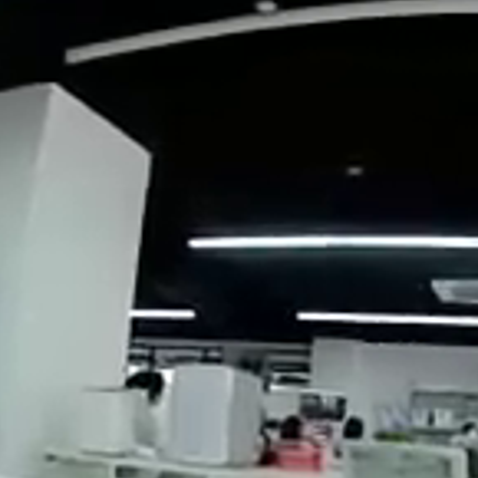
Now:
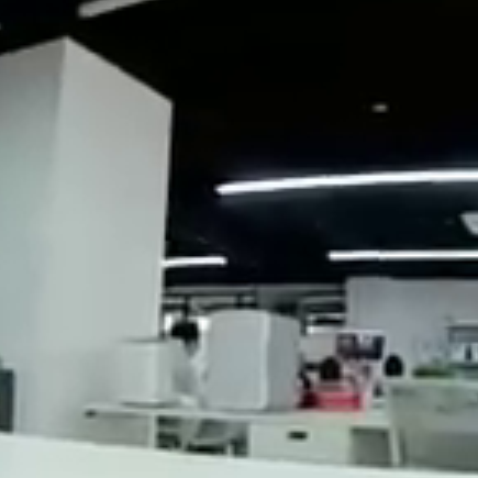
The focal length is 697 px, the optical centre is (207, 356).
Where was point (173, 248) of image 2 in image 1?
[141, 299]
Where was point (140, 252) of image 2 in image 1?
[109, 300]
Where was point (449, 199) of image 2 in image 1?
[420, 264]
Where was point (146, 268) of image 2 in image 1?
[114, 317]
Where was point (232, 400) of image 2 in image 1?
[191, 453]
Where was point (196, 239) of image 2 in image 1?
[165, 291]
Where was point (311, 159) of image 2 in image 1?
[284, 218]
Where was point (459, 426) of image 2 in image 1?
out of view
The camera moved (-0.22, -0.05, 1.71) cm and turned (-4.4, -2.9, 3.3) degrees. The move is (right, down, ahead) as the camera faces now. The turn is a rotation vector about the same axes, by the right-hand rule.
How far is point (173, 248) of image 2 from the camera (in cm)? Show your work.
Match in image 1: (141, 299)
Lens distortion: small
Without the rotation = (141, 299) rotated by (4.4, 2.9, -3.3) degrees = (171, 248)
Parallax in x = 171 - 173 = -2 px, too small to triangulate
Estimated depth ≈ 549.8 cm
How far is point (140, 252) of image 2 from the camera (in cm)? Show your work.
Match in image 1: (109, 300)
Lens distortion: small
Without the rotation = (109, 300) rotated by (4.4, 2.9, -3.3) degrees = (139, 251)
Parallax in x = 139 - 140 = -1 px, too small to triangulate
Estimated depth ≈ 386.8 cm
